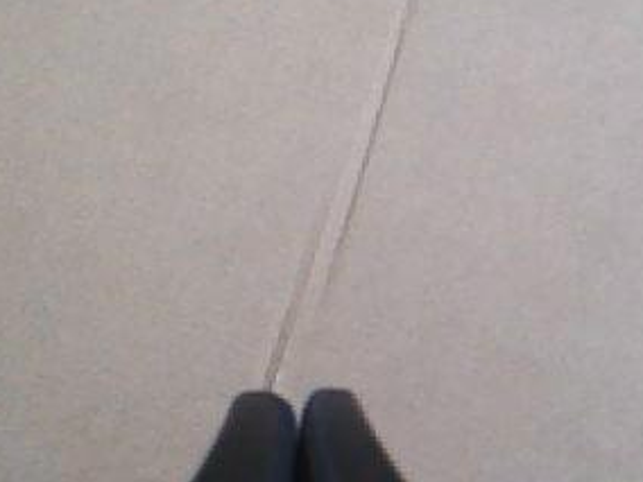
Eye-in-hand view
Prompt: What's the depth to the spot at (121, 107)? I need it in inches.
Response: 10.9 in.

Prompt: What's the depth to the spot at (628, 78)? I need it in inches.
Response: 10.9 in.

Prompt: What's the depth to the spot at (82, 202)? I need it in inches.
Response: 10.7 in.

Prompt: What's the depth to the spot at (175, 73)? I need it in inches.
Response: 11.0 in.

